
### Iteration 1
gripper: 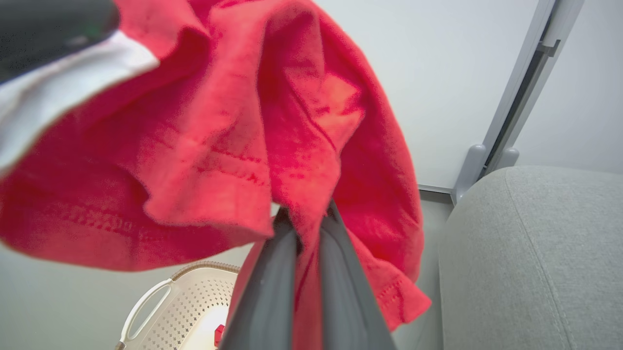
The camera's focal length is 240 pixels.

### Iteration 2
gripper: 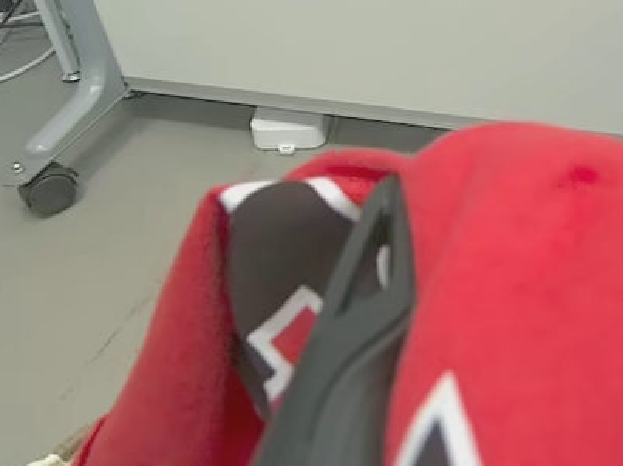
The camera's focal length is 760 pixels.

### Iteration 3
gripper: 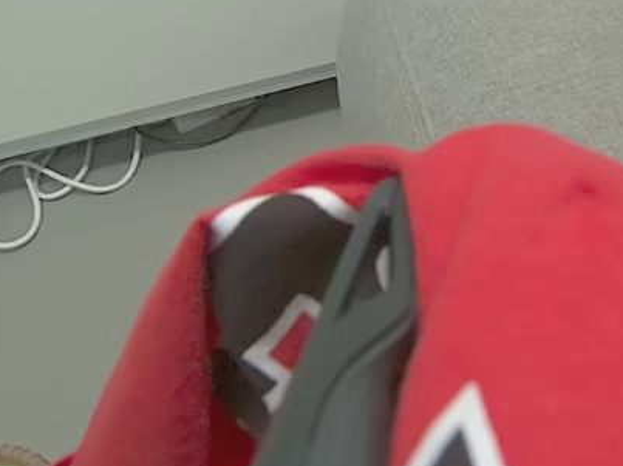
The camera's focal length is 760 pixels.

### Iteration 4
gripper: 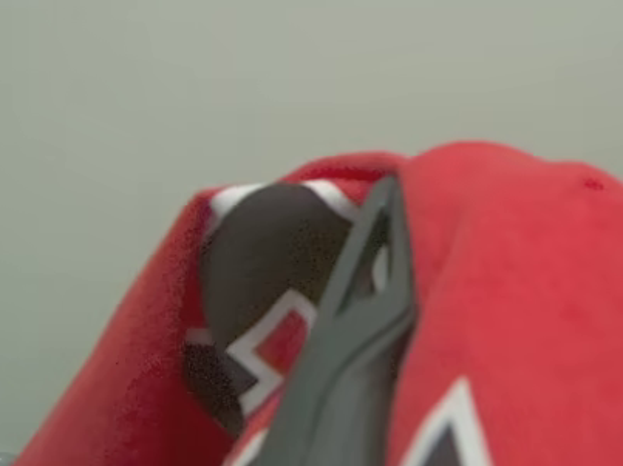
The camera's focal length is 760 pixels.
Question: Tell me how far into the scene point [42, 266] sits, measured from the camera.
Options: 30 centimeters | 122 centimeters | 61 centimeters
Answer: 61 centimeters

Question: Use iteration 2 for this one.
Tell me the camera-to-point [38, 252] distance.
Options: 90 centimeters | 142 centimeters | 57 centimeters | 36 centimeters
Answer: 90 centimeters

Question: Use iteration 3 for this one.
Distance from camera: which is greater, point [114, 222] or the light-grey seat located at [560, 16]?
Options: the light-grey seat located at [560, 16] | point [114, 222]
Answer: point [114, 222]

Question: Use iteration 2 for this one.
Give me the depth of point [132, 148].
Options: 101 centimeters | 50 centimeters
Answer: 101 centimeters

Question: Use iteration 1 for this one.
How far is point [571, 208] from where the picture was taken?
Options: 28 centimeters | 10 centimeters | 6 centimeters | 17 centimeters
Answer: 28 centimeters

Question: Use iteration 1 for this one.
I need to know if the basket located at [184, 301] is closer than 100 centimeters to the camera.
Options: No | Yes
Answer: Yes

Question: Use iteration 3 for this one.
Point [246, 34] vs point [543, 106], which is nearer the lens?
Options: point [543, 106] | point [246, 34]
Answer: point [543, 106]

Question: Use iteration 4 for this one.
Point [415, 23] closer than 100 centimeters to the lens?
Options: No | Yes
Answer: Yes

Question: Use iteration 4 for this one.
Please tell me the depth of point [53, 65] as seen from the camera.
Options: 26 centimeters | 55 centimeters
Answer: 55 centimeters

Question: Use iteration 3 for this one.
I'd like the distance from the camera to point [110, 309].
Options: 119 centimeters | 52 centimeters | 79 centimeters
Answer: 79 centimeters

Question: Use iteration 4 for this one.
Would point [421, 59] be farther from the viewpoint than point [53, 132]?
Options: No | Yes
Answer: Yes

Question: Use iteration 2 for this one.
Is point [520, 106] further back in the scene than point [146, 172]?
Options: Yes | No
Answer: No

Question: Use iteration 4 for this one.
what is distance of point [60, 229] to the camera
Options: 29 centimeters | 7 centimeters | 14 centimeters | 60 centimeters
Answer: 60 centimeters

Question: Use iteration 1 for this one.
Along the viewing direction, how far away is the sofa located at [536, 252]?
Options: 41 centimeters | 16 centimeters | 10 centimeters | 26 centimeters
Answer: 26 centimeters

